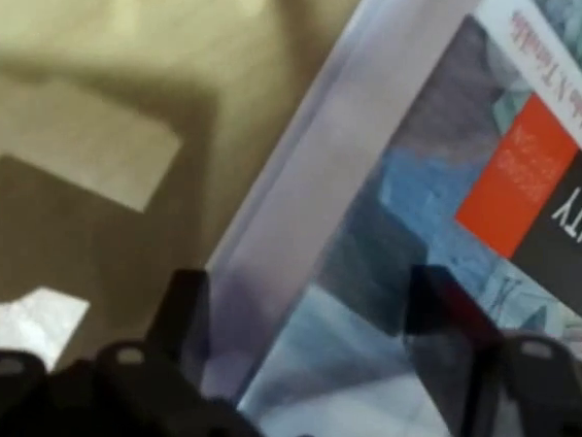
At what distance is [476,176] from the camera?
0.171m

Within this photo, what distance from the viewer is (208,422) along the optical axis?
0.097 meters

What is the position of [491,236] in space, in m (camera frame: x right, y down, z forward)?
(0.045, 0.004, 0.184)

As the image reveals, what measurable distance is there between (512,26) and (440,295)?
0.056m

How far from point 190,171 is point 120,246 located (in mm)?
21

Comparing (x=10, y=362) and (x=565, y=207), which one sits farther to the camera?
(x=565, y=207)

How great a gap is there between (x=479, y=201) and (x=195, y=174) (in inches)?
2.51

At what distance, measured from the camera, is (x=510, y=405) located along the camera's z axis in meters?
0.114

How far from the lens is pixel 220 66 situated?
0.149 metres

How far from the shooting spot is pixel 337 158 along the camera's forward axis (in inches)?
5.95

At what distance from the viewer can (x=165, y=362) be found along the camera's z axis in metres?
0.119

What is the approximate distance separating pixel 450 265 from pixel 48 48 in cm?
10.0

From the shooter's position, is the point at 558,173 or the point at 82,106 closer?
the point at 82,106

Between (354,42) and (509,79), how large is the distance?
33 millimetres

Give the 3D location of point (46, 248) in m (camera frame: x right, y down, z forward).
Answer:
(-0.046, 0.006, 0.138)

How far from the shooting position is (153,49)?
0.454 feet

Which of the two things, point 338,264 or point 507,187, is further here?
point 507,187

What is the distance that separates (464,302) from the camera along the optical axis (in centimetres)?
15.3

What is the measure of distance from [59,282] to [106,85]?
3.9 cm

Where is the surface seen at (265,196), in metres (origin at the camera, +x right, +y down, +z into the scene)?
(-0.006, -0.005, 0.161)

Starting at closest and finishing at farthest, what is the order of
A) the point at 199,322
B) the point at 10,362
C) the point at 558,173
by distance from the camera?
1. the point at 10,362
2. the point at 199,322
3. the point at 558,173

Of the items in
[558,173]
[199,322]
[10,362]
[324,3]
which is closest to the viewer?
[10,362]

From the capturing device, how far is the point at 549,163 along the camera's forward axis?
7.41 inches
